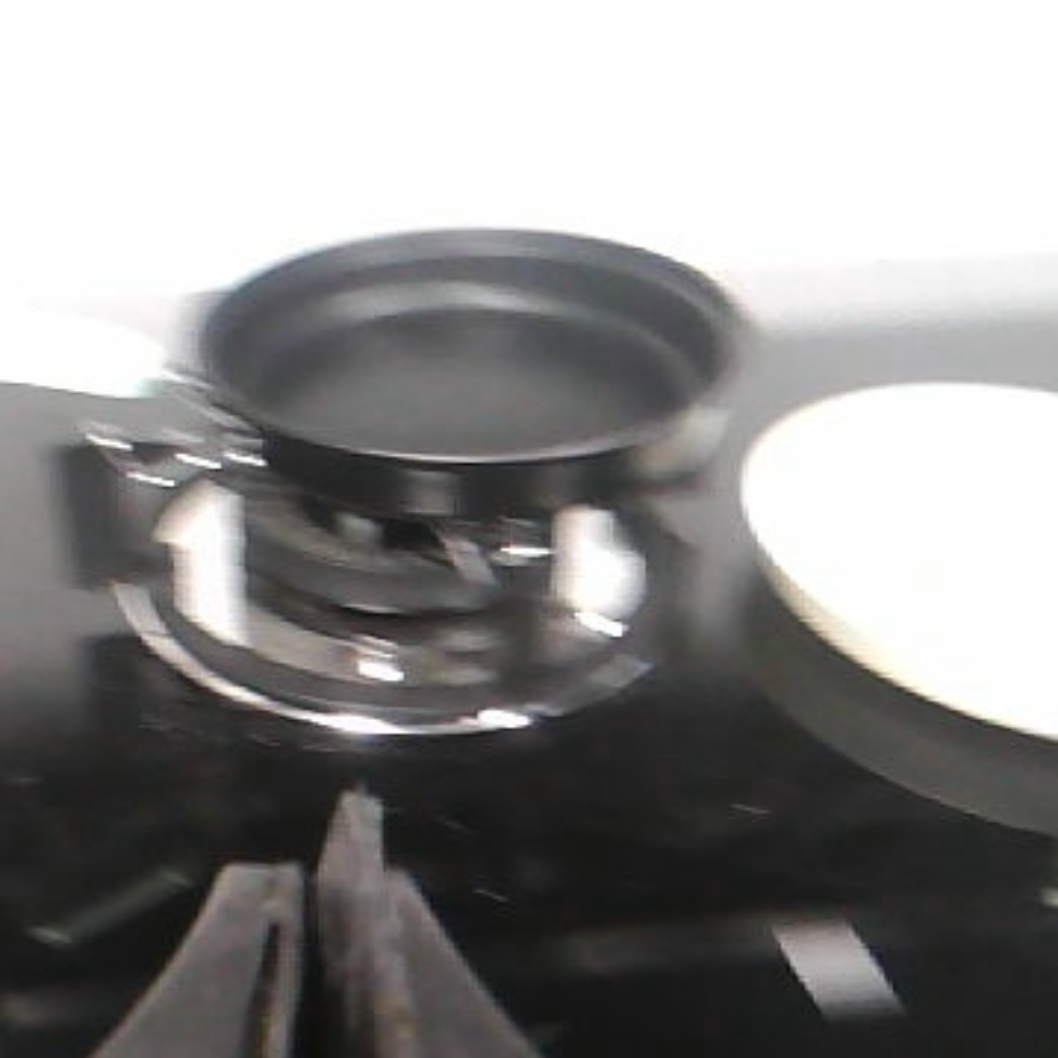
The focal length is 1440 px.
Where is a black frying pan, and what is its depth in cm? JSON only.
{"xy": [428, 369], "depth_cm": 45.9}
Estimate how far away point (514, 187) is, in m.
0.693
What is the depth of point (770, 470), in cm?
48.5
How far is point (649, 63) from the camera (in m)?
0.667
